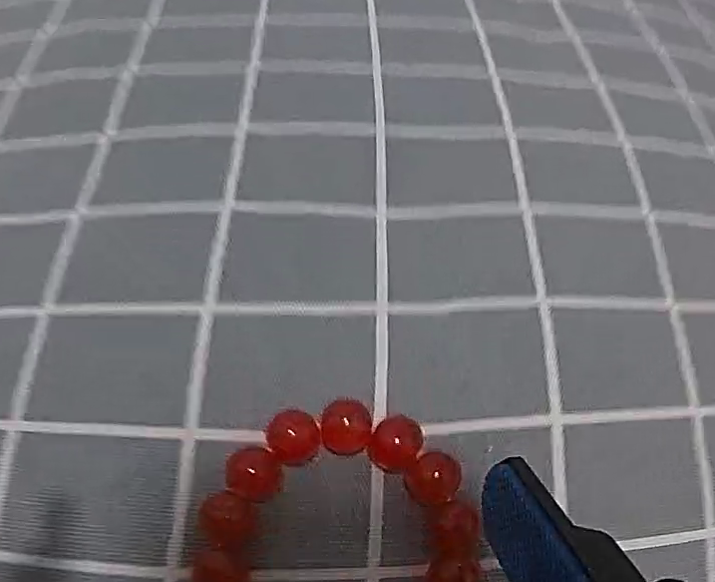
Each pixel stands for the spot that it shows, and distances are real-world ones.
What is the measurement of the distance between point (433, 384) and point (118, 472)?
86mm

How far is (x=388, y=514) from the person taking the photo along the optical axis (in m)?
0.15

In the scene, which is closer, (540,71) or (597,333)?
(597,333)

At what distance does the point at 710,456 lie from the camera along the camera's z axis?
158 millimetres

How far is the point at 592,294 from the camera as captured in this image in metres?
0.18

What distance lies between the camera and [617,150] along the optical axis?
221 mm

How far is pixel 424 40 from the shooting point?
249mm

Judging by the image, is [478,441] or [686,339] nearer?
[478,441]

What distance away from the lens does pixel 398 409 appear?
0.525 ft

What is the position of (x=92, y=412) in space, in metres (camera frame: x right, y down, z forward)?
(-0.070, 0.033, 0.150)

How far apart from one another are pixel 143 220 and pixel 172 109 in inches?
2.09

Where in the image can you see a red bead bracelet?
(341, 560)

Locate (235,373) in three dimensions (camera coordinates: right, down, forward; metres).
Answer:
(-0.032, 0.022, 0.161)

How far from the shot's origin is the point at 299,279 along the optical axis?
0.586 ft

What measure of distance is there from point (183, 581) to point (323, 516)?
38 millimetres

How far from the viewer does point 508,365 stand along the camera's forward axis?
0.556ft

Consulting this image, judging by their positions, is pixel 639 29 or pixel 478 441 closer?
pixel 478 441

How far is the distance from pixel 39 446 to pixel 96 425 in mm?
17
